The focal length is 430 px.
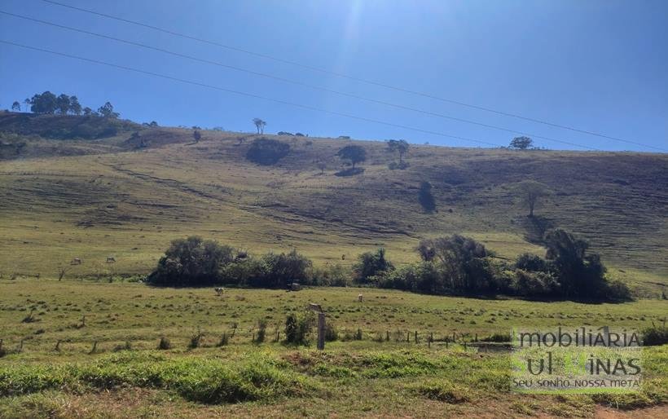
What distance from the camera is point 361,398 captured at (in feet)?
38.8

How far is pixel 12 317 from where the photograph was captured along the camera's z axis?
33.0 metres

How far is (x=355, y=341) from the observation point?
28.4 m

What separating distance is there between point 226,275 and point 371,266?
72.3 ft

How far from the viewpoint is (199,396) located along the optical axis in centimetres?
1121

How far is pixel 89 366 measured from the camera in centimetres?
1241

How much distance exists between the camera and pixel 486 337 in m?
29.8

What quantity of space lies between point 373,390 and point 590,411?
5.93 metres

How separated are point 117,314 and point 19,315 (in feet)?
23.2

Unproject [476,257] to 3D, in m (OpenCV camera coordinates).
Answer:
(22.51, 7.55, 67.56)

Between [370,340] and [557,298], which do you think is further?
[557,298]

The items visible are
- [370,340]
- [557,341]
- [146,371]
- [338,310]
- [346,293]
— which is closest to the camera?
[146,371]

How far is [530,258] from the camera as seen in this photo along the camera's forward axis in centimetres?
7031

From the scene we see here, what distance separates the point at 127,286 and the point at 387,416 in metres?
48.1

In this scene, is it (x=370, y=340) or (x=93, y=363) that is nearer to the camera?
(x=93, y=363)

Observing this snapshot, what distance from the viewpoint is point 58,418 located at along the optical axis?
925cm

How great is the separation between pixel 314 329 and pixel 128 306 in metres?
19.4

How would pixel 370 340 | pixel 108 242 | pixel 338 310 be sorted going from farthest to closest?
1. pixel 108 242
2. pixel 338 310
3. pixel 370 340

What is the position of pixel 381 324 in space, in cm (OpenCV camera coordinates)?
(411, 994, 3678)

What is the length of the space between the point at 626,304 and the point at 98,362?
68.1 meters

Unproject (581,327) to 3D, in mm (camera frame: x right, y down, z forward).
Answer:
(21225, 10105, 36625)

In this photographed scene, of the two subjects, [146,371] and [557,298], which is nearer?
[146,371]

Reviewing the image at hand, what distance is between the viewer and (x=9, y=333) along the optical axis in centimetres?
2822
